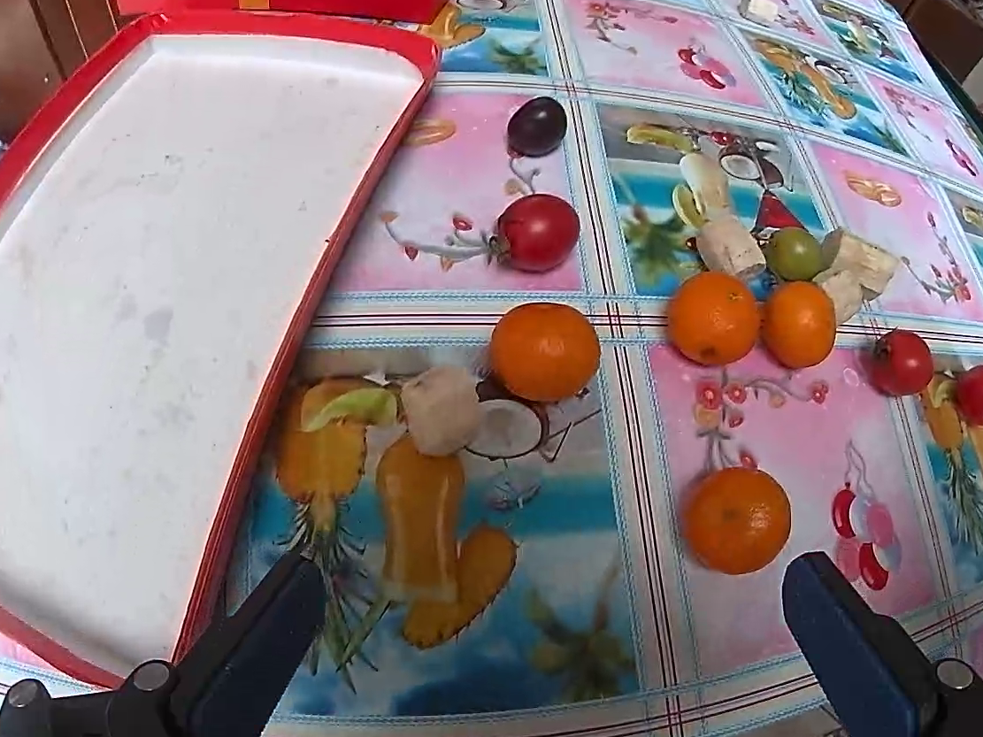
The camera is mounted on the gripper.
With the gripper opened to 10 millimeters, will the beige fruit chunk seen at 439,399 fit between the fingers? True or false?
False
Could you tell me how far apart the beige fruit chunk seen at 439,399 and the red-rimmed white tray seen at 85,372 really are? (Unit: mm)
The vector from the beige fruit chunk seen at 439,399 to the red-rimmed white tray seen at 85,372 has a length of 145 millimeters.
How far is the beige fruit chunk seen at 439,399 from me, looking through this camera? (Unit: mm)
Measured from the camera, the beige fruit chunk seen at 439,399 is 163 millimeters away.
